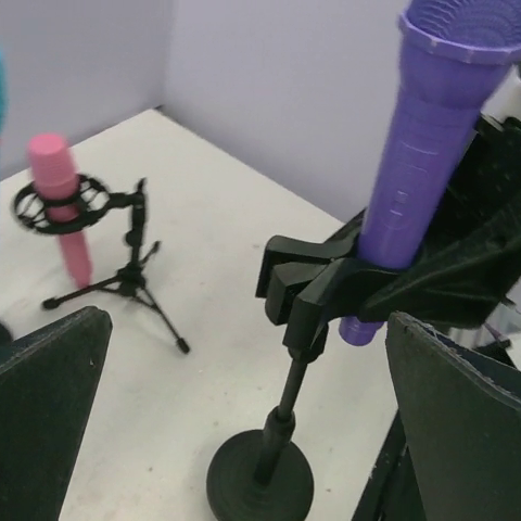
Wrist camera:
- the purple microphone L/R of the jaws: right
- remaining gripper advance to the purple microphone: 0.091 m
